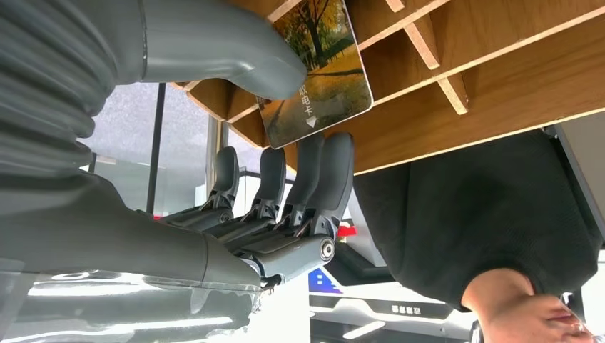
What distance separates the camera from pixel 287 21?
0.12 m

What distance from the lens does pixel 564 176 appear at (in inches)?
23.29

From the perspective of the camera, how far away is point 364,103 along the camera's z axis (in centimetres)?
10.9

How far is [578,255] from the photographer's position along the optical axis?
565 mm

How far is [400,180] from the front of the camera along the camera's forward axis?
0.68 m

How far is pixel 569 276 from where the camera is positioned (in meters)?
0.56

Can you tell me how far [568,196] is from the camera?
57.9 centimetres

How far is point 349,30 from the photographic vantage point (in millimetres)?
108
